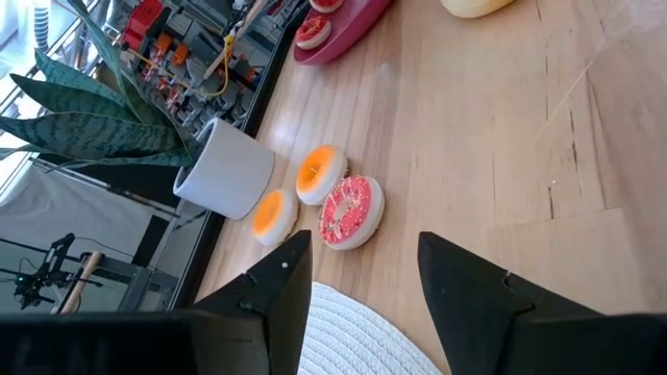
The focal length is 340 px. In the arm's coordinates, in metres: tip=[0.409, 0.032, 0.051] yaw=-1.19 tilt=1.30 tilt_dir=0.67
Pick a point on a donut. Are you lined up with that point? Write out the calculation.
Donut: at (352, 208)
Spot straight below the gripper: (463, 310)
Error right in the image ≈ -0.040 m
Error up in the image ≈ 0.071 m
Image right, in the arm's axes = (cos(yaw), sin(yaw)) = (cos(-1.19), sin(-1.19)) = (0.372, -0.928)
Image up, in the arm's axes = (-sin(yaw), cos(yaw)) = (0.928, 0.372)
Move = error right · image right + error up · image up = -0.040 · (0.372, -0.928) + 0.071 · (0.928, 0.372) = (0.051, 0.064) m
Goal = tip + move = (0.409, 0.032) + (0.051, 0.064) = (0.460, 0.096) m
Length of the move = √(0.051² + 0.064²) = 0.082 m
Lined up (within 0.02 m)? 0.082 ≥ 0.02, so no
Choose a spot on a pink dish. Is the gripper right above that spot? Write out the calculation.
Pink dish: at (348, 27)
Spot straight below the gripper: (463, 310)
Error right in the image ≈ -0.011 m
Error up in the image ≈ 0.279 m
Image right, in the arm's axes = (cos(yaw), sin(yaw)) = (cos(-1.19), sin(-1.19)) = (0.372, -0.928)
Image up, in the arm's axes = (-sin(yaw), cos(yaw)) = (0.928, 0.372)
Move = error right · image right + error up · image up = -0.011 · (0.372, -0.928) + 0.279 · (0.928, 0.372) = (0.255, 0.114) m
Goal = tip + move = (0.409, 0.032) + (0.255, 0.114) = (0.664, 0.146) m
Length of the move = √(0.255² + 0.114²) = 0.279 m
Lined up (within 0.02 m)? 0.279 ≥ 0.02, so no
